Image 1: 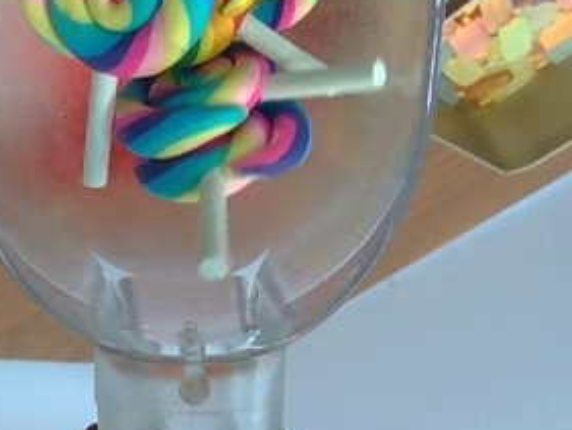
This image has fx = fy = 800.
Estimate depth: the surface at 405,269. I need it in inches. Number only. 29.8
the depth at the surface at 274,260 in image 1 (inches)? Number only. 4.0
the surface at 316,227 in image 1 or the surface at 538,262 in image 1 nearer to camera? surface at 316,227 in image 1
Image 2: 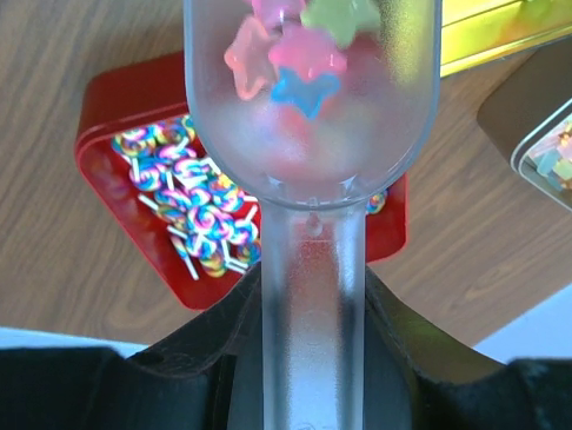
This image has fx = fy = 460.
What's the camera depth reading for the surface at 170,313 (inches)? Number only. 18.6
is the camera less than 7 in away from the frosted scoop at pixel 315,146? Yes.
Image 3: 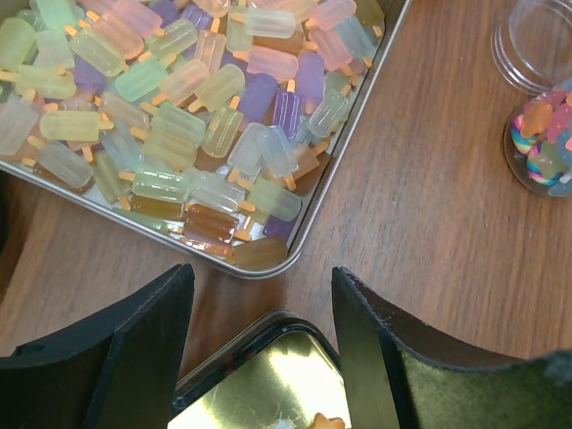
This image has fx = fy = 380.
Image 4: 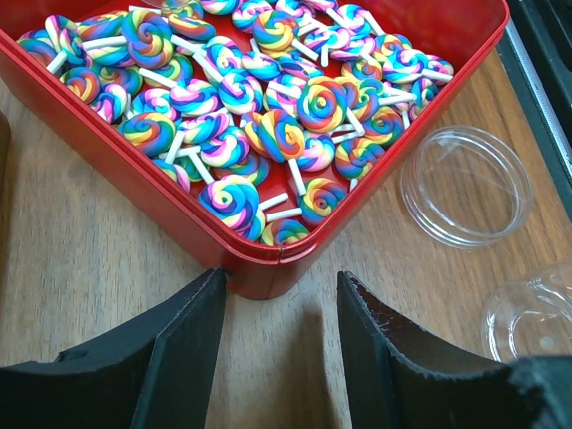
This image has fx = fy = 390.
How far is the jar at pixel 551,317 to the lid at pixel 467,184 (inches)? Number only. 3.0
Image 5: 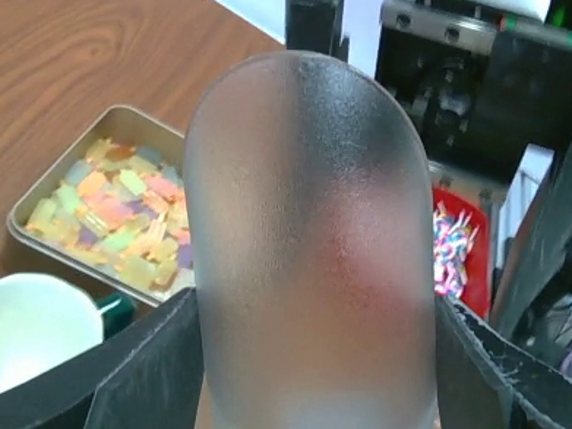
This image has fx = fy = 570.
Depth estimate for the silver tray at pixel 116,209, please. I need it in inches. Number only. 22.0
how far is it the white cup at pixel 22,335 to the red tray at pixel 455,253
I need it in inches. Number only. 20.3
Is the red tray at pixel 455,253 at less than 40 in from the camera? Yes.
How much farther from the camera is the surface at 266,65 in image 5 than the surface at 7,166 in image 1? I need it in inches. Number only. 1.1
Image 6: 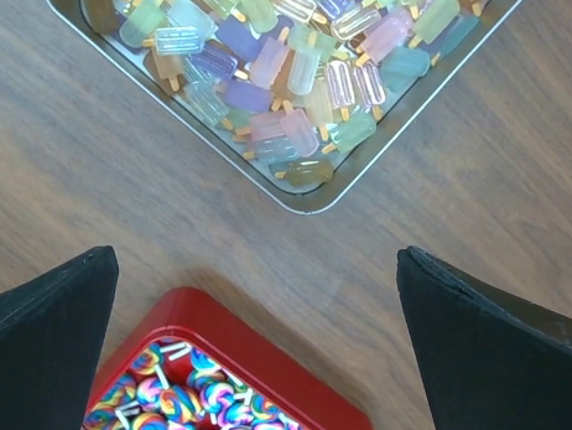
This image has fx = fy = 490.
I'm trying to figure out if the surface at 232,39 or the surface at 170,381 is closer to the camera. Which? surface at 232,39
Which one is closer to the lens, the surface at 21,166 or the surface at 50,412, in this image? surface at 50,412
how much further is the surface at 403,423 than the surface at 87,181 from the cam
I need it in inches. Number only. 2.3
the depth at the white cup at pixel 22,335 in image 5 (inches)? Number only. 14.5
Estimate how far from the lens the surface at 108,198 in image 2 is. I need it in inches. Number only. 11.0
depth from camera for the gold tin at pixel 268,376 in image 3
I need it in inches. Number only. 7.6
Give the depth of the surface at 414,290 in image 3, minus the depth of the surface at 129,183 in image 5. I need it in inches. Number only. -14.6
